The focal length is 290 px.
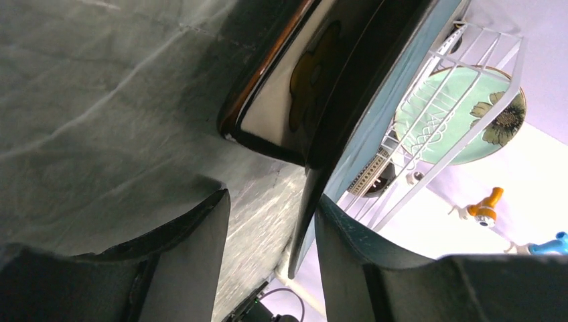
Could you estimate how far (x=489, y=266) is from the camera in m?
0.033

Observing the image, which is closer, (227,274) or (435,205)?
(227,274)

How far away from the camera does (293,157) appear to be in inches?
4.95

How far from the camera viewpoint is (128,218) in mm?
99

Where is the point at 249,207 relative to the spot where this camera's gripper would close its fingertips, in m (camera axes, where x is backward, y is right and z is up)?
(-0.062, -0.019, -0.015)

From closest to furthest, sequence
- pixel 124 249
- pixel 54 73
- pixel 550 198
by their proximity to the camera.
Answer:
pixel 54 73, pixel 124 249, pixel 550 198

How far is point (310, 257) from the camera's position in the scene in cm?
93.8

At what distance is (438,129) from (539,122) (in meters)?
0.432

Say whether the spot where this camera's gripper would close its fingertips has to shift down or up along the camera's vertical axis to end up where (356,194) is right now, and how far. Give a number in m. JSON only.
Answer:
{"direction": "down", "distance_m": 0.044}

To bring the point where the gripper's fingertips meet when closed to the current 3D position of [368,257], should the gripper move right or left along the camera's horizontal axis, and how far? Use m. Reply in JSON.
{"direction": "right", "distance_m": 0.026}

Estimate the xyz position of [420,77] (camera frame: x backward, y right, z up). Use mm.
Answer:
(-465, 222, 138)

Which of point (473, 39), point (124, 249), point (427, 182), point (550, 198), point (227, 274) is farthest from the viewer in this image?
point (550, 198)

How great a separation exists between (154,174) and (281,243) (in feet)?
1.473

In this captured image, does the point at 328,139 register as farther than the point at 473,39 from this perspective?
No

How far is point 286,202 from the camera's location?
0.309m

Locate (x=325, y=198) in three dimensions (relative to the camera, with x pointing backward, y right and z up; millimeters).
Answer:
(-126, 18, -15)

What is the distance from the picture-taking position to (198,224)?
9.7 centimetres

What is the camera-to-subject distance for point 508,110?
469 mm

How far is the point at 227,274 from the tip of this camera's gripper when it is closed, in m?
0.190

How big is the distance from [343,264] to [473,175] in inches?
34.31

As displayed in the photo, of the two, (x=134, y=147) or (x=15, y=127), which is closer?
(x=15, y=127)

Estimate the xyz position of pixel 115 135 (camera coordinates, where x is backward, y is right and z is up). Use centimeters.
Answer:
(-7.3, -4.2, 0.7)

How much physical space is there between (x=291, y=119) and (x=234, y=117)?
0.140ft

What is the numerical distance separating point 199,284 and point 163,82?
0.064 meters

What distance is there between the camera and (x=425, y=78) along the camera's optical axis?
0.466 meters

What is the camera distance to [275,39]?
0.215ft
